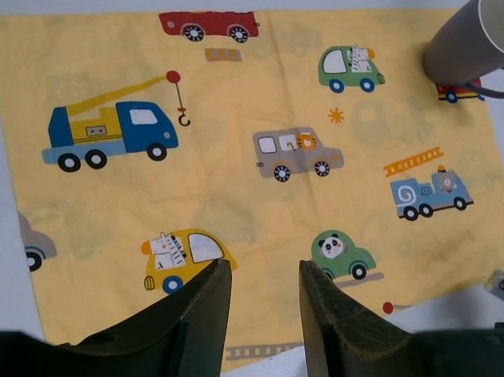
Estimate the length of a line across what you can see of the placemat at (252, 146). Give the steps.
Actual size ≈ 37.0 cm
Edges: (249, 11), (257, 358)
Apparent size = sqrt((257 - 249)^2 + (358 - 11)^2) = 347 px
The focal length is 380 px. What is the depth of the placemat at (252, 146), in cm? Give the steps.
Distance from the camera = focal length * actual size / apparent size = 380 * 37.0 / 347 = 40.5 cm
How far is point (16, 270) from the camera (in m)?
0.322
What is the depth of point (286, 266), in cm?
40.0
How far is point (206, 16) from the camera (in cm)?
39.9
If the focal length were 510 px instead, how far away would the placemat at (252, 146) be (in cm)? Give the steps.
Distance from the camera = focal length * actual size / apparent size = 510 * 37.0 / 347 = 54.4 cm
